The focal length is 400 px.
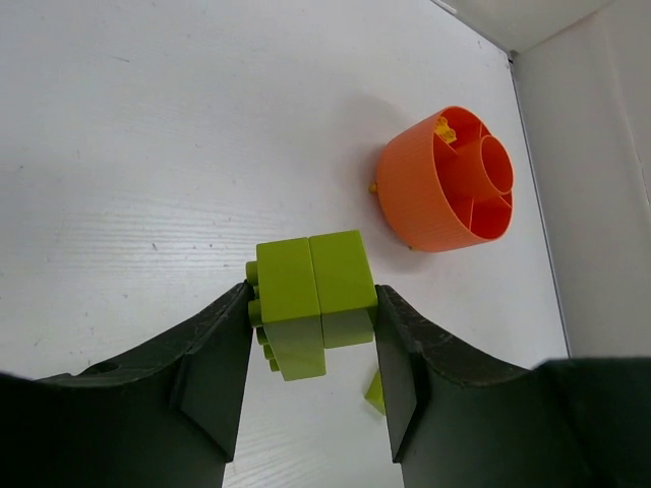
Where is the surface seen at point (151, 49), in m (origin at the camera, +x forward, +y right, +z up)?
(0.320, -0.144, 0.163)

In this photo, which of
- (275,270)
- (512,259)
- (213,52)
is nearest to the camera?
(275,270)

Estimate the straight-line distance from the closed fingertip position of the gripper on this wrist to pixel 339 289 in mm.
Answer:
20

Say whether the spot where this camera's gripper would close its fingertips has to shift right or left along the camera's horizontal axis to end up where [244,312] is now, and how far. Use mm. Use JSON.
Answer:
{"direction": "left", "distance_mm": 21}

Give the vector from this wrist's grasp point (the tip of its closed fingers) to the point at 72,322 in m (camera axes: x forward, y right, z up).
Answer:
(0.102, -0.157, -0.030)

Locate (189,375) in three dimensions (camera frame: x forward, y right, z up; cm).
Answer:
(7.9, -2.8, -2.5)

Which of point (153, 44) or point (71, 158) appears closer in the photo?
point (71, 158)

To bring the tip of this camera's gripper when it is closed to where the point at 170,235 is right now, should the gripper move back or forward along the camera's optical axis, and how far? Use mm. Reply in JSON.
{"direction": "forward", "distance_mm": 152}

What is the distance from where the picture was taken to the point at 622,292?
69.9cm

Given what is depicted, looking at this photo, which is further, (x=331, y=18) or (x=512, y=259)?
(x=512, y=259)

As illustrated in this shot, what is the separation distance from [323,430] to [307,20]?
1.399 ft

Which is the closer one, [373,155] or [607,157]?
[373,155]

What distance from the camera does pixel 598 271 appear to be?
72.8 centimetres

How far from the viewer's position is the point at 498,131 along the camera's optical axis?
689 millimetres

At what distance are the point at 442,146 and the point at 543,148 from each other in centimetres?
53.6

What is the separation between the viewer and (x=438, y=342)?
0.089m

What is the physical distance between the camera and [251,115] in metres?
0.370

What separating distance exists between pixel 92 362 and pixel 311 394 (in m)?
0.177

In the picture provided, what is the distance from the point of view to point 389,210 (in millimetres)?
429

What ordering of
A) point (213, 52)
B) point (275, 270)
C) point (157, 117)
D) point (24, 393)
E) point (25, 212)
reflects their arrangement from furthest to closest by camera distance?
point (213, 52), point (157, 117), point (25, 212), point (275, 270), point (24, 393)

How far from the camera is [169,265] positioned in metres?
0.296

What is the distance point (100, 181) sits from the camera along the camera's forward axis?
0.278 meters

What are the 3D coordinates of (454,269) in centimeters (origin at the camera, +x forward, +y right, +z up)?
(52.3, 16.6, -2.6)

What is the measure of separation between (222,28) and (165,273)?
237 mm

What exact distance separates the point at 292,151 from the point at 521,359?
459 mm

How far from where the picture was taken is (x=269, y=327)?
130mm

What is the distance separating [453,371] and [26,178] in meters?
0.289
